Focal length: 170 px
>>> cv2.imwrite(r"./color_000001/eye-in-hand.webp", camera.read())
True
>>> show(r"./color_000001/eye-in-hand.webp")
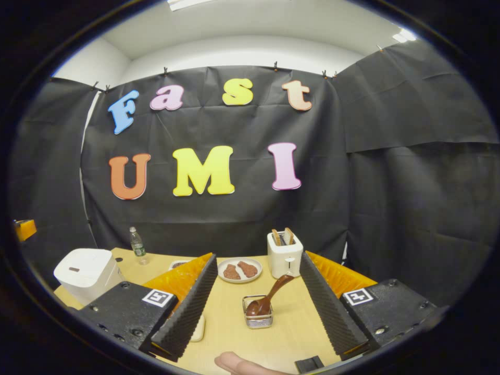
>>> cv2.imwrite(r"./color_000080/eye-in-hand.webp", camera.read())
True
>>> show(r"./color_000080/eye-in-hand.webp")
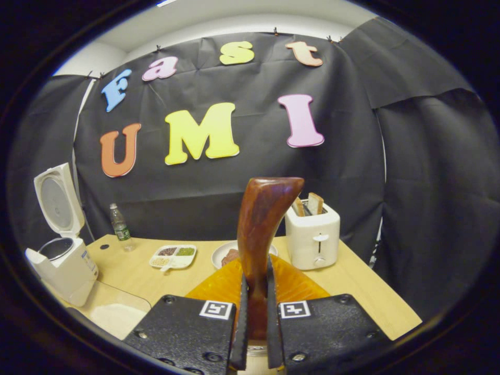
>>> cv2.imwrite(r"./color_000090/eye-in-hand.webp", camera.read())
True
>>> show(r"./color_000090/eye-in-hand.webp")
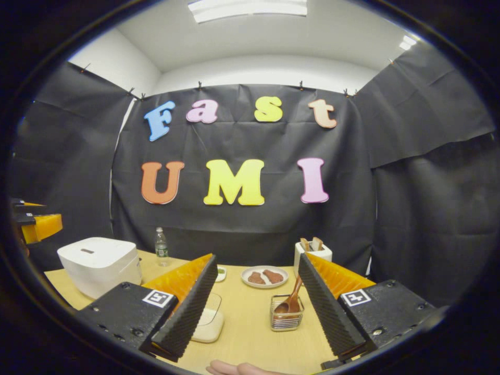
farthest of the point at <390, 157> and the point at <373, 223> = the point at <373, 223>
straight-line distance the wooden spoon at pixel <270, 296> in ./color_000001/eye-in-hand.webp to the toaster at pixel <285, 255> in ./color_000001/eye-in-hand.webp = 8.8in
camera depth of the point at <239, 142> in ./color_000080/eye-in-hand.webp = 27.2in
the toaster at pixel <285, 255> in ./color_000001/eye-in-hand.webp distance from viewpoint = 21.5in
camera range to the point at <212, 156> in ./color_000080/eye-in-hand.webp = 27.6in
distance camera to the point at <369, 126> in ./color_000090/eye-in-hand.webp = 33.3in
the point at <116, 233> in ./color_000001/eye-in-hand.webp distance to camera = 30.7in
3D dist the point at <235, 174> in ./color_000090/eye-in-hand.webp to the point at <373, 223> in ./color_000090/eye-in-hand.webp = 37.2in
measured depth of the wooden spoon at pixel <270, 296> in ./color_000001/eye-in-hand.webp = 13.3in
